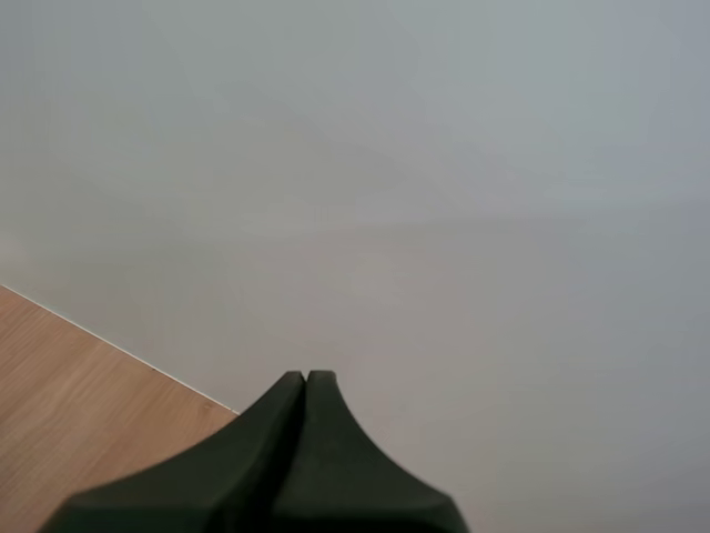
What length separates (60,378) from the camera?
1.354 feet

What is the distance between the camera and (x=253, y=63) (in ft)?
0.799

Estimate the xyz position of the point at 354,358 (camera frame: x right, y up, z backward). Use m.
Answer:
(-0.003, -0.072, -0.355)

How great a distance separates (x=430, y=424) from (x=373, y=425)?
0.056 m

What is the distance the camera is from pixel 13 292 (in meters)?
0.455

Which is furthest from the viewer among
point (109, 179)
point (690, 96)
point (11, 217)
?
point (11, 217)

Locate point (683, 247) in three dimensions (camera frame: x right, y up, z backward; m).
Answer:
(0.177, 0.013, -0.231)

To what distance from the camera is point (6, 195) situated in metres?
0.376

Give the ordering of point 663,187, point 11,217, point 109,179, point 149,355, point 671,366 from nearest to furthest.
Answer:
point 663,187
point 671,366
point 109,179
point 11,217
point 149,355

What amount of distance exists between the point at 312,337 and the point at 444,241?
0.145 meters

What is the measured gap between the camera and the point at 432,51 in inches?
8.43

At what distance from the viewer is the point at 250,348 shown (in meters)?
0.390

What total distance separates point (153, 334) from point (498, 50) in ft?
1.274

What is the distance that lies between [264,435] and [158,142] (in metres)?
0.277

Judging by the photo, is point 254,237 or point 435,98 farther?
point 254,237

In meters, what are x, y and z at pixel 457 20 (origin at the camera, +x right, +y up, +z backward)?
(0.048, 0.120, -0.204)

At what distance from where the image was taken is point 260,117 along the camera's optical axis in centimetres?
26.1

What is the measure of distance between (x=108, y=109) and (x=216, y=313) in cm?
17.8

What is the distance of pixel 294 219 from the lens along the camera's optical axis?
296mm

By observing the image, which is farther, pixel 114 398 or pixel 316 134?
pixel 114 398

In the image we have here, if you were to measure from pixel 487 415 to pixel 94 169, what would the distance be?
0.362 m

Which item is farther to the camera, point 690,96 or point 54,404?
point 54,404

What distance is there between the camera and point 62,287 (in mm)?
429
